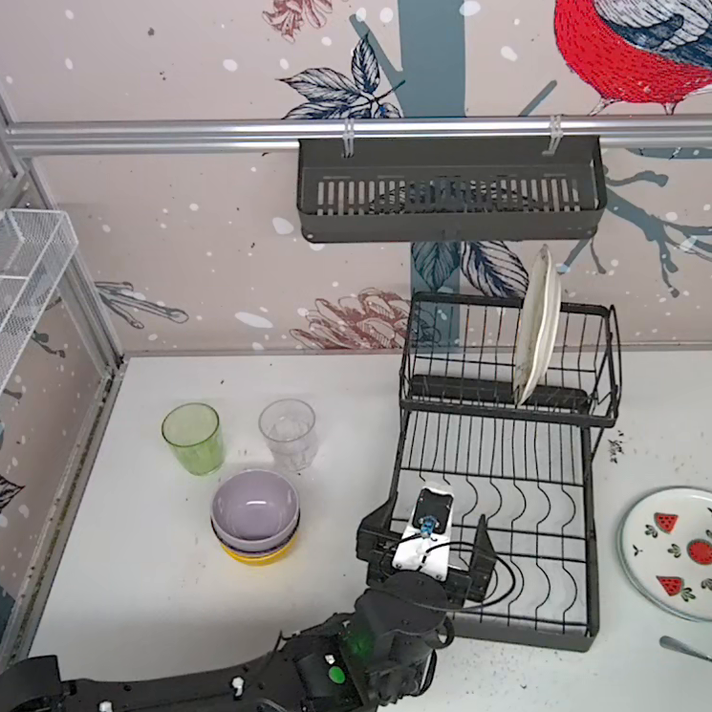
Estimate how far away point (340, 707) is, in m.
0.570
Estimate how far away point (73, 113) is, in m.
0.935
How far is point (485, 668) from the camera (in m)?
0.878
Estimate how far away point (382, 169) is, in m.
0.965
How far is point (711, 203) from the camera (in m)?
1.064
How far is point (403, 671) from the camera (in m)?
0.586
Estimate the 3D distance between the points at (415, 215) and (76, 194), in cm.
51.0
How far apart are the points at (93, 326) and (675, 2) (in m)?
1.001
